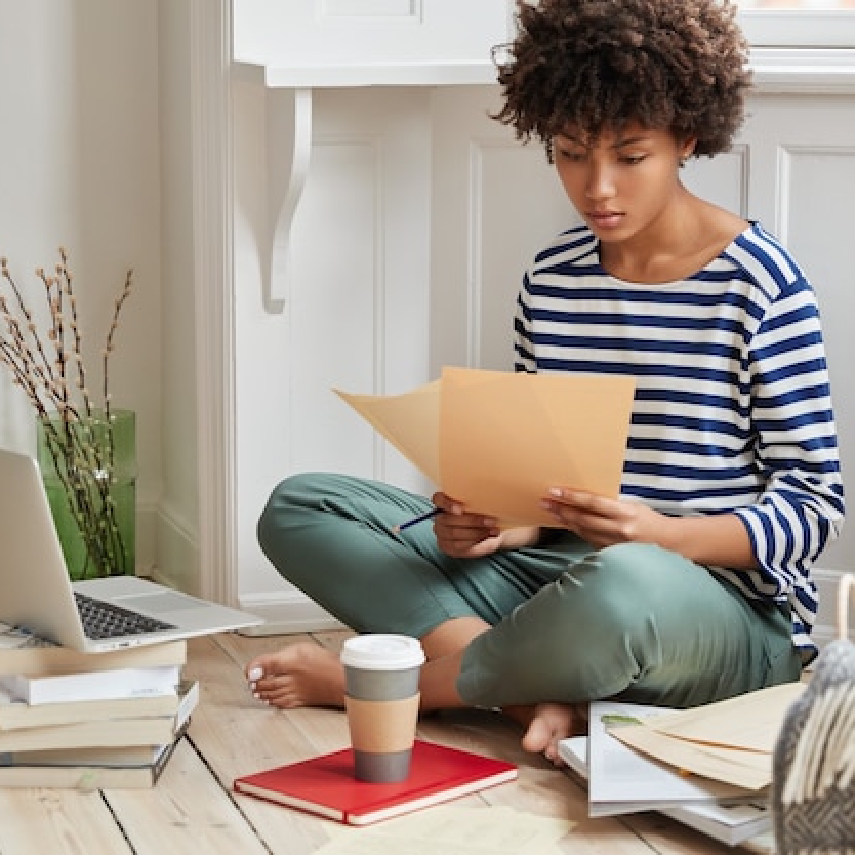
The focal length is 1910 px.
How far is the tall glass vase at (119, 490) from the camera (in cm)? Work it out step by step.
Opposite edges: (117, 408), (121, 573)
Real span ~ 24.7 cm
Apparent span = sqrt((121 - 117)**2 + (573 - 408)**2) = 165 px
Depth = focal length * real span / apparent span = 1910 * 24.7 / 165 = 285.9 cm
